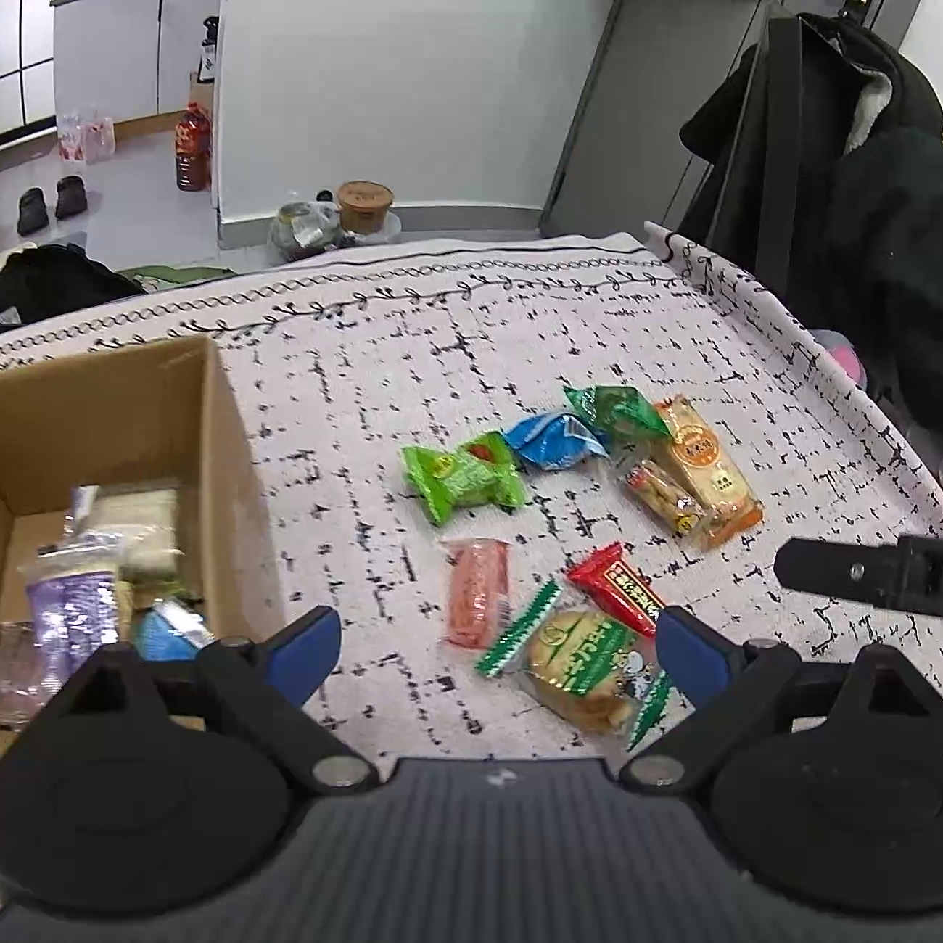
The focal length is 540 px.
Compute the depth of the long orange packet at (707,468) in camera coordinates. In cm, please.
approximately 30.8 cm

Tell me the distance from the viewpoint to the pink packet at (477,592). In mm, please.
approximately 241 mm

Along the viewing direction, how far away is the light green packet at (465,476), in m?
approximately 0.268 m

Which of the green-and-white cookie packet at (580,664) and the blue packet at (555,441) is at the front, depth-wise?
the green-and-white cookie packet

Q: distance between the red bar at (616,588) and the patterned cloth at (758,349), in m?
approximately 0.303 m

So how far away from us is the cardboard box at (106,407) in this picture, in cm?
approximately 19.6 cm

